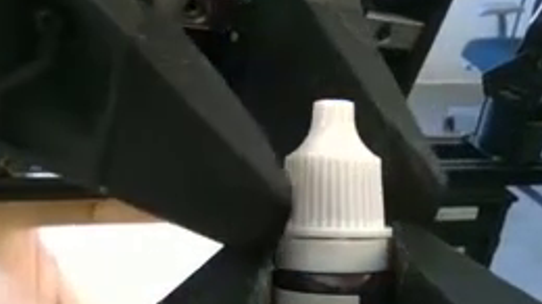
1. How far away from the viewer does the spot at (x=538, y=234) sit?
253.9 cm
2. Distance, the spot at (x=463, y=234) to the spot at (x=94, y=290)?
36.9 cm
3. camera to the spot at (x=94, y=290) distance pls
41.9 cm
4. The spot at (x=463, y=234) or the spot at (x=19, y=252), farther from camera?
The spot at (x=463, y=234)
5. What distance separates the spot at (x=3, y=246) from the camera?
44.4 cm
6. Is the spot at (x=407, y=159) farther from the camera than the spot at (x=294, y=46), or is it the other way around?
The spot at (x=294, y=46)
